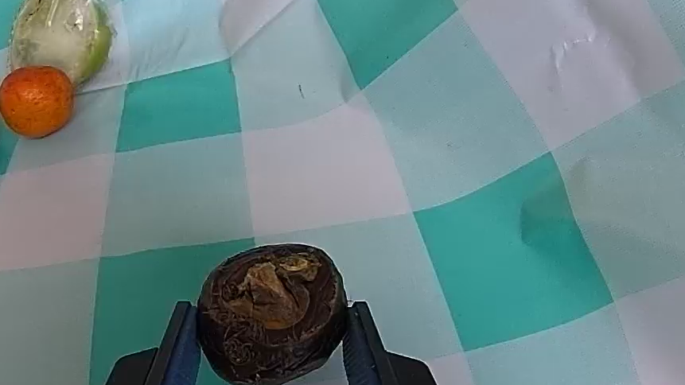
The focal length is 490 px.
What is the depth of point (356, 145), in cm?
19.4
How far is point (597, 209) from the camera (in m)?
0.131
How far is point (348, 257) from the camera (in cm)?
16.2
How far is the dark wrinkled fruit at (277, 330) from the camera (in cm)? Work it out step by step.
True size ≈ 3.4 cm
Opposite edges: (250, 249), (293, 378)
Size in pixels = sqrt((293 - 250)^2 + (378 - 249)^2) = 136 px
Depth = focal length * true size / size in pixels = 490 * 3.4 / 136 = 12.2 cm
